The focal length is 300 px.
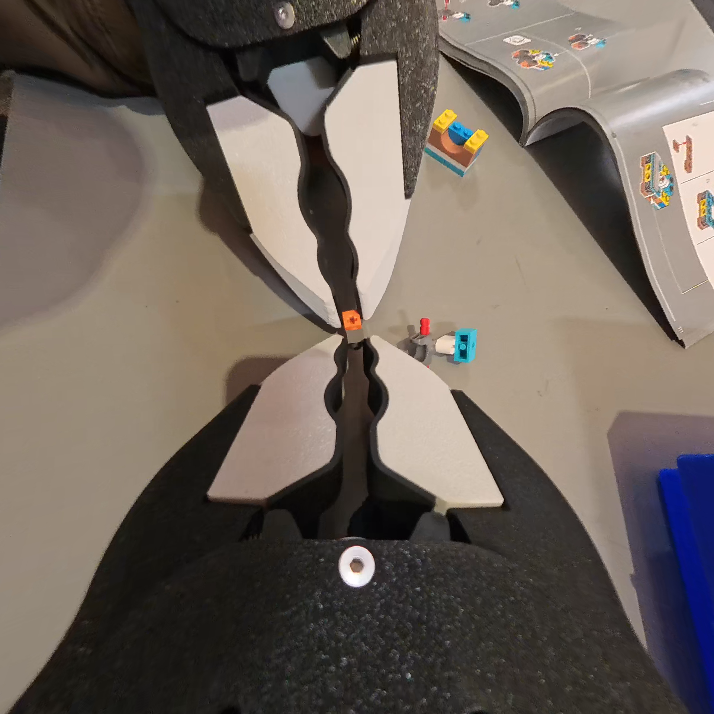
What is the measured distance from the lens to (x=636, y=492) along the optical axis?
0.154 metres

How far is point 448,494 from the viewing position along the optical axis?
65 millimetres

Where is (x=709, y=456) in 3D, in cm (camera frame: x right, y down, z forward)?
(14.2, 4.0, 12.0)

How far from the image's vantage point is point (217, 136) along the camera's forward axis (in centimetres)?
10.4

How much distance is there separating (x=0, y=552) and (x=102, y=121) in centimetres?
23.5

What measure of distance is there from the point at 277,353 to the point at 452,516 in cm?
11.8

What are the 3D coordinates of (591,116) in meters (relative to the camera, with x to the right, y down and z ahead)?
(0.135, -0.139, 0.173)

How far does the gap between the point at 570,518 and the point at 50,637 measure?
18.7cm

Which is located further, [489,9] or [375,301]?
[489,9]

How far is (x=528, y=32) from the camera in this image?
0.231 meters

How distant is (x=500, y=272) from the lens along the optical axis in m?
0.184

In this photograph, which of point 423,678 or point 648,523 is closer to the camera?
point 423,678

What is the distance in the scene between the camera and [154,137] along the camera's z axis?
0.614 feet

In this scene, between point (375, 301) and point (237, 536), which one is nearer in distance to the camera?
point (237, 536)

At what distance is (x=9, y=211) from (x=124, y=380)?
0.396 ft

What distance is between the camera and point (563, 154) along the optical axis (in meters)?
0.217

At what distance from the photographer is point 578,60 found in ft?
0.689
